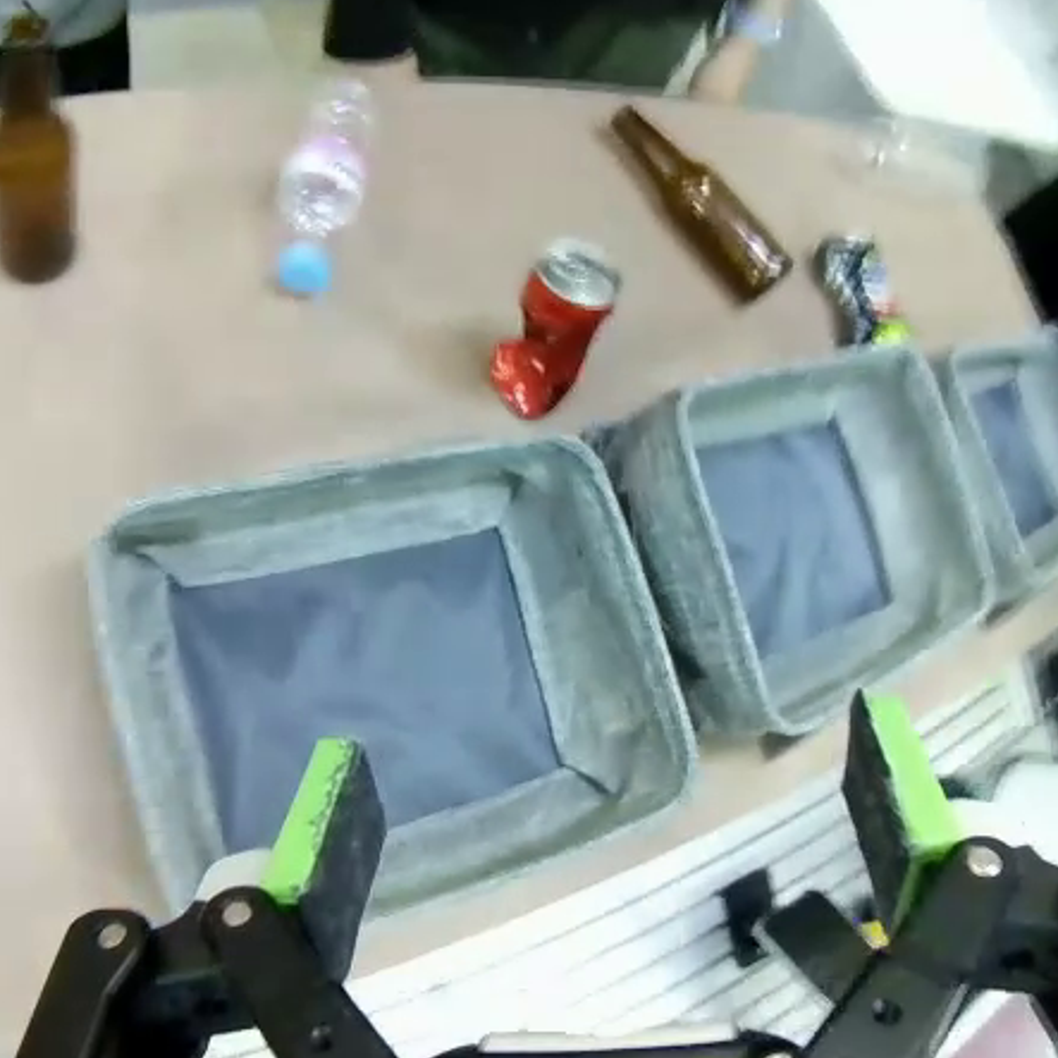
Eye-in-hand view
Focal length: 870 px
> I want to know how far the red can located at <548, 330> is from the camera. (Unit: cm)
Roughly 49.2 cm.
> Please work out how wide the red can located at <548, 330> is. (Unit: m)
Roughly 0.044 m.
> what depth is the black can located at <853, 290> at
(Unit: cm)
Roughly 70.3 cm.
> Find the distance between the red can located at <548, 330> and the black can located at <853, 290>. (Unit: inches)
Roughly 15.1 in.
